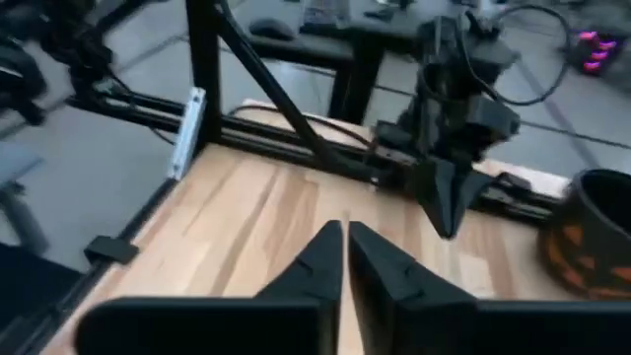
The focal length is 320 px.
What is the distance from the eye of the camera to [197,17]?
1.507ft

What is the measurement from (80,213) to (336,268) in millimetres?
510

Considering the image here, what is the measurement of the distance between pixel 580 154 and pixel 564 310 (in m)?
3.613

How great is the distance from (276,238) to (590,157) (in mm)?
3418

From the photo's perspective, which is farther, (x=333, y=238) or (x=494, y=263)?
(x=494, y=263)

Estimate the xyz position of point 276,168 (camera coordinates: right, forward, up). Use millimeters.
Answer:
(-71, 580, 22)

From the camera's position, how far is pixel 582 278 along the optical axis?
43.4cm

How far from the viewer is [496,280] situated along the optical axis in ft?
1.531

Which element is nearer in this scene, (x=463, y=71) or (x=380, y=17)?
(x=463, y=71)

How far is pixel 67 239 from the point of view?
415 mm

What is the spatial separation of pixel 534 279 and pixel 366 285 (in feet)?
1.709

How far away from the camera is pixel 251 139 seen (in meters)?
0.610

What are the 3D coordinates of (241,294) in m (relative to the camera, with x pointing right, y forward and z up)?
(-0.092, 0.394, -0.141)

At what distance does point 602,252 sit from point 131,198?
65.5cm

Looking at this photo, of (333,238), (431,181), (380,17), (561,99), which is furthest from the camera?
(561,99)

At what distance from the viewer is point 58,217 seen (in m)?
0.440

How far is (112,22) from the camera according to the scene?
577 mm

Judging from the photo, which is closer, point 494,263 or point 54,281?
point 54,281

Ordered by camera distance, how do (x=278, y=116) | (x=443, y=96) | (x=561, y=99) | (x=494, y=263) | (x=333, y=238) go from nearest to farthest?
(x=333, y=238) < (x=443, y=96) < (x=494, y=263) < (x=278, y=116) < (x=561, y=99)

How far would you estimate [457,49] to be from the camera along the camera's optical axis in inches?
13.39

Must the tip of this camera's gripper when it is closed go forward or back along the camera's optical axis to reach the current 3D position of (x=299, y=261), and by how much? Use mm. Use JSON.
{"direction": "back", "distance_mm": 35}

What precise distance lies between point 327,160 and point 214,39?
0.269 meters

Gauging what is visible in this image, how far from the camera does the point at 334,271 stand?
0.229 ft

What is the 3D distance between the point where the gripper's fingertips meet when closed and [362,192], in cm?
46.2

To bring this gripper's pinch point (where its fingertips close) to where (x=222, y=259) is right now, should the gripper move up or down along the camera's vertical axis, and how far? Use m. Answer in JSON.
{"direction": "down", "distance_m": 0.088}

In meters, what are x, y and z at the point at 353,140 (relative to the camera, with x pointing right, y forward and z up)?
(0.080, 0.677, 0.084)

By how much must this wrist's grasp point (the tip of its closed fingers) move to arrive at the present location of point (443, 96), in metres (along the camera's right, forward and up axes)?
(0.137, 0.258, 0.115)
